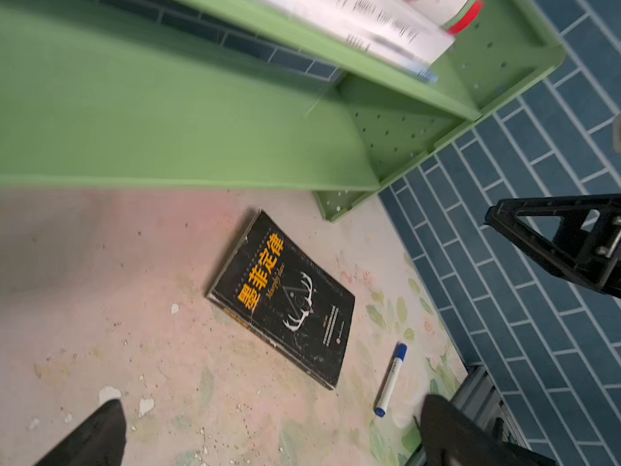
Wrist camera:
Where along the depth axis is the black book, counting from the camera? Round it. It's roughly 43 cm from the lens.
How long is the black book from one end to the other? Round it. 21 cm.
